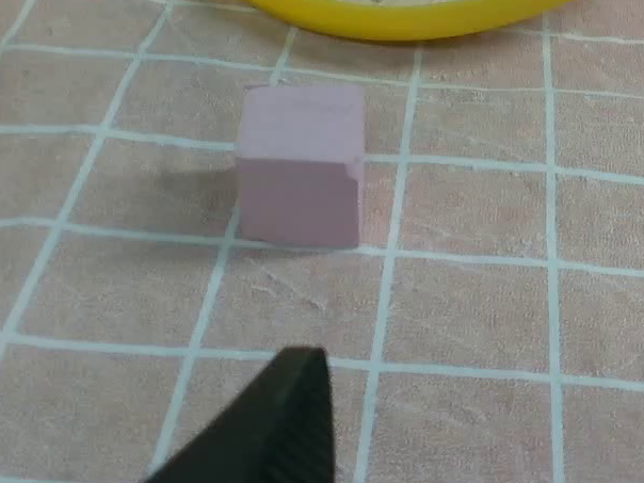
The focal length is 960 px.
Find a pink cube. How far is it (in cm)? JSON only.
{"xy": [302, 127], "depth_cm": 27.4}
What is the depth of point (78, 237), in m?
0.284
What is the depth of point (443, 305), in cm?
27.3
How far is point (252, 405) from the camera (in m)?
0.099
